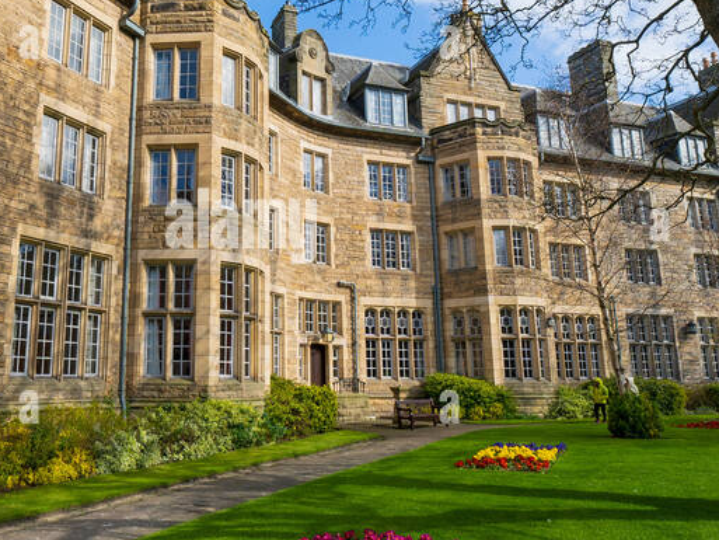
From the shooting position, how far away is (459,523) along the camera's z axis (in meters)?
7.44

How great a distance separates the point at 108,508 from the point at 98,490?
110 centimetres

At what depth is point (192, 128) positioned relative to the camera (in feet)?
53.6

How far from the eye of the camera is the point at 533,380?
2670 centimetres

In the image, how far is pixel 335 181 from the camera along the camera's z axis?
26.1 m

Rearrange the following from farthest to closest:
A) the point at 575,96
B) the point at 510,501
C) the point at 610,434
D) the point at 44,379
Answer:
the point at 575,96
the point at 610,434
the point at 44,379
the point at 510,501

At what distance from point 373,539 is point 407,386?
19988 mm

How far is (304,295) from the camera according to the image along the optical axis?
24.1 meters

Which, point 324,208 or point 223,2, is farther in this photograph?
point 324,208

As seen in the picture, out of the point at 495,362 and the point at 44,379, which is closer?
the point at 44,379

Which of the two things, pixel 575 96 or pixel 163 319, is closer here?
pixel 163 319

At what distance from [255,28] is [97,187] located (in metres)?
7.09

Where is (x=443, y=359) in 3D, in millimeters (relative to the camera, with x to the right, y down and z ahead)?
(2960, 3628, 27118)

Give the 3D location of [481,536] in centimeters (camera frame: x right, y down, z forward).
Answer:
(114, 272, 692)

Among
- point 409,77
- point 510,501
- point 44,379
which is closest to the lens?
point 510,501

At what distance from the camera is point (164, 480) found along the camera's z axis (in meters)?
9.90

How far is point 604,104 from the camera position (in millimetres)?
32520

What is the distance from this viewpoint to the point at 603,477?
420 inches

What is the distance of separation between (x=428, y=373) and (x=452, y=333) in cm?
202

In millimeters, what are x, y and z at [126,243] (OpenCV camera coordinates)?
(-5863, -659, 15333)

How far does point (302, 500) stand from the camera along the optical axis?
28.4ft

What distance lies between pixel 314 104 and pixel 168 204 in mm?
12197

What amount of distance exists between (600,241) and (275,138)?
15982mm
